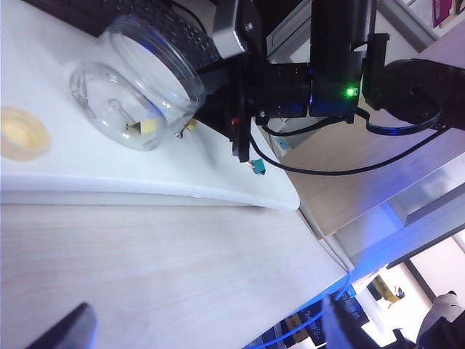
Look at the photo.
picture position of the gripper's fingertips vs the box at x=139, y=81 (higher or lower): Lower
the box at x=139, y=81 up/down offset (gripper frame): Up by 0.8 inches
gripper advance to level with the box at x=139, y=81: 7.4 inches
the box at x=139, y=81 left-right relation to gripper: Left
